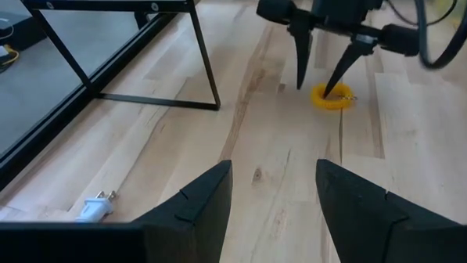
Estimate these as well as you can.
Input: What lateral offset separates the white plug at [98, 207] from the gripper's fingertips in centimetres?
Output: 15.5 centimetres left
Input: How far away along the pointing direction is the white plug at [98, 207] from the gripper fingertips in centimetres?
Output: approx. 9.7 centimetres
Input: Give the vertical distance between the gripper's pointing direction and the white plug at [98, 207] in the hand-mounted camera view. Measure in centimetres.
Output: 9.7 centimetres down
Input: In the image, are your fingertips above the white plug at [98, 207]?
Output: yes
